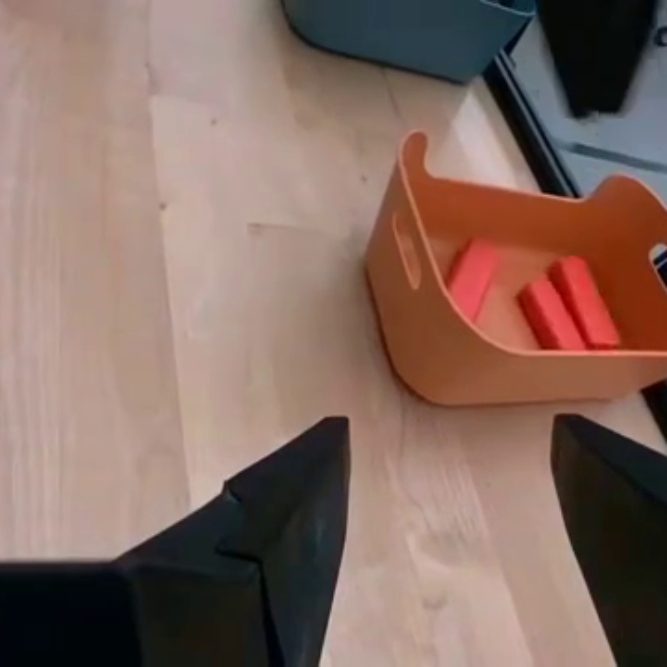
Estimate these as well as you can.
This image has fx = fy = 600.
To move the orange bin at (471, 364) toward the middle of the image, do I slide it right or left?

left

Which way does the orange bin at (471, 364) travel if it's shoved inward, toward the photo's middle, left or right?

left

